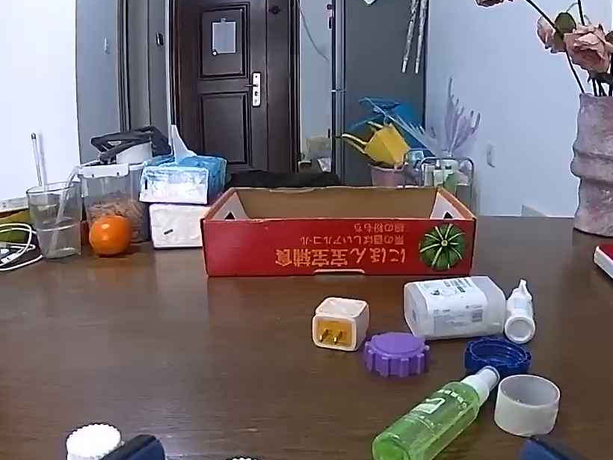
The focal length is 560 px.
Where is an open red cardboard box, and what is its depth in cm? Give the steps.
Pixel: (340, 249)
Edges: (201, 232), (475, 232)
Apparent size = 475 - 201 = 274 px
True size ≈ 32.8 cm
Distance from the camera = focal length × true size / apparent size = 560 × 32.8 / 274 = 67.0 cm
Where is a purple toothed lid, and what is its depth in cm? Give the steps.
Pixel: (396, 355)
Edges: (362, 354), (429, 354)
Apparent size = 429 - 362 = 67 px
True size ≈ 5.4 cm
Distance from the camera = focal length × true size / apparent size = 560 × 5.4 / 67 = 45.1 cm
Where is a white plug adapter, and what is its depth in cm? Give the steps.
Pixel: (340, 324)
Edges: (311, 321), (368, 327)
Apparent size = √((368 - 311)² + (327 - 321)²) = 57 px
True size ≈ 5.0 cm
Distance from the camera = focal length × true size / apparent size = 560 × 5.0 / 57 = 49.1 cm
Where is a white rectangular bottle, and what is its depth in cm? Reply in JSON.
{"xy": [456, 309], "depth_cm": 49.1}
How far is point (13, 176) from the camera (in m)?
2.72
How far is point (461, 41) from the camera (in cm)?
249.0
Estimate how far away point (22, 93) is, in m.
2.57
